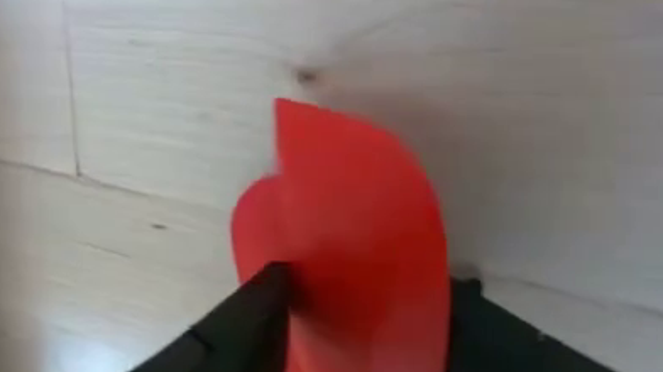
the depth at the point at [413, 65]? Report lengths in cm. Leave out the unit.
9.4
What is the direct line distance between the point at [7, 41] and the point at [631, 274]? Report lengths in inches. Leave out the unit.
5.3
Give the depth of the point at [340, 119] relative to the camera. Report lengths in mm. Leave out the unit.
88
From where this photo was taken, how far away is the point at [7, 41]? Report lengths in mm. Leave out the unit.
118
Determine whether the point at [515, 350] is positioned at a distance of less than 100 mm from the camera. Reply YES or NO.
YES
